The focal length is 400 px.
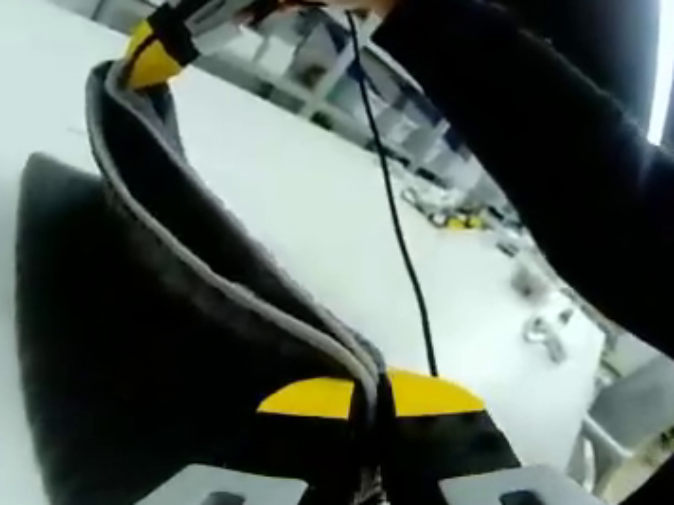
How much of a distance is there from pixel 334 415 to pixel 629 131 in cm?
27.4

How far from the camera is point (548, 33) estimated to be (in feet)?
10.852

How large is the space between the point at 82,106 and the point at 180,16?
26.8 cm

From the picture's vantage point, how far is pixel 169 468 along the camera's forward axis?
0.170 metres

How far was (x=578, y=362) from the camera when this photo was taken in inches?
33.28

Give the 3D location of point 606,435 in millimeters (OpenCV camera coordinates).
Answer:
(610, 461, 719)

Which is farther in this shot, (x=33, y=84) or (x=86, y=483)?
(x=33, y=84)

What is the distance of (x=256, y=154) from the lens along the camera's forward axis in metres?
0.695

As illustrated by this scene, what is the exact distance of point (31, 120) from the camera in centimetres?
31.2

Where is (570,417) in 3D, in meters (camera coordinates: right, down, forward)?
(0.369, 0.284, 0.538)

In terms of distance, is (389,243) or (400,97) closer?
(389,243)

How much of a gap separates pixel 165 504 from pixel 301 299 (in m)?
0.083

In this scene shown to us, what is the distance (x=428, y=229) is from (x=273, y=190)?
574mm

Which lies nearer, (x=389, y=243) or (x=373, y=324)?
(x=373, y=324)

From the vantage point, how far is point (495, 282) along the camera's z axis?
3.310ft

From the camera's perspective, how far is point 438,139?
146.27 inches

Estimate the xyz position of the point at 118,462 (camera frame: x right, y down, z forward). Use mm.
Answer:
(-107, 105, 156)

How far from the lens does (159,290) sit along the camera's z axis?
0.834 ft

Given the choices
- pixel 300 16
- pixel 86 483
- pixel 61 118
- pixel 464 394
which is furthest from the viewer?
pixel 300 16

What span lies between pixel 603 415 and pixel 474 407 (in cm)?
136.2

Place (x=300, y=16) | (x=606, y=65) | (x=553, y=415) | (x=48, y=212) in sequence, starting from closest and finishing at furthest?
1. (x=48, y=212)
2. (x=553, y=415)
3. (x=300, y=16)
4. (x=606, y=65)

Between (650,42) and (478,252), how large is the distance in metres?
2.954

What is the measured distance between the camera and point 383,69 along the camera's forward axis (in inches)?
136.43
